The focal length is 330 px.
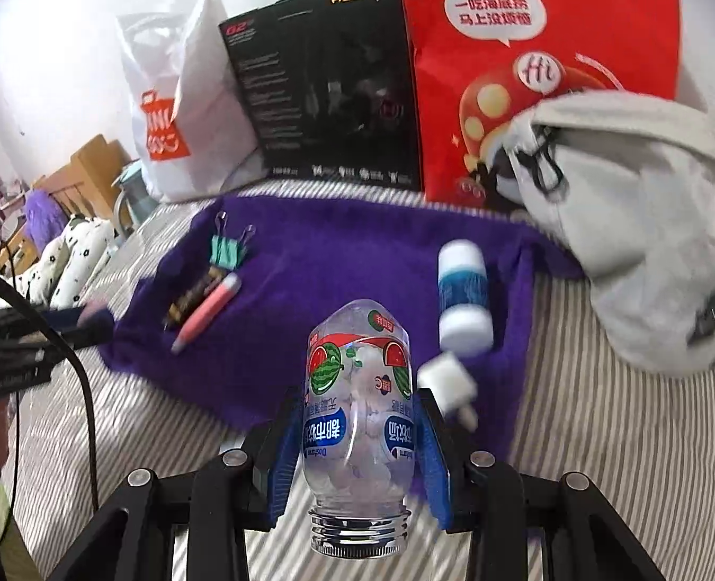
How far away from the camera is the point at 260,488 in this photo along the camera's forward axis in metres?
0.07

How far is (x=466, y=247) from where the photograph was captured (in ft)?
0.74

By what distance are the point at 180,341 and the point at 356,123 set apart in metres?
0.27

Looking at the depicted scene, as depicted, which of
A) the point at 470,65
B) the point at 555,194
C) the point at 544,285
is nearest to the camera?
the point at 555,194

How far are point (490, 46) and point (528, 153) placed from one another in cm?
9.2

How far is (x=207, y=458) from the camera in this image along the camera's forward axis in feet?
0.64

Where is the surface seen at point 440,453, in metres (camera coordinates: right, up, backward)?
(0.022, -0.043, -0.078)

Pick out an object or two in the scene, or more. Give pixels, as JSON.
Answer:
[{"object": "clear candy bottle", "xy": [358, 403]}]

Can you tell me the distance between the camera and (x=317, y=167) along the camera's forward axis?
0.38 meters

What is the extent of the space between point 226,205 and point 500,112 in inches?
11.76

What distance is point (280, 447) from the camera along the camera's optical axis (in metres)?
0.08

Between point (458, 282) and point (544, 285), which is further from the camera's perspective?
point (544, 285)

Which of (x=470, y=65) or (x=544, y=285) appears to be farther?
(x=544, y=285)

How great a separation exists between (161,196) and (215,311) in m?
0.31

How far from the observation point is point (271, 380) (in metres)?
0.23

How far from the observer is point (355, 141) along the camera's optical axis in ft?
1.07

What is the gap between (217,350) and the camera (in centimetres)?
25.2

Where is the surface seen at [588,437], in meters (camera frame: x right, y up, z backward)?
(0.153, -0.094, -0.158)
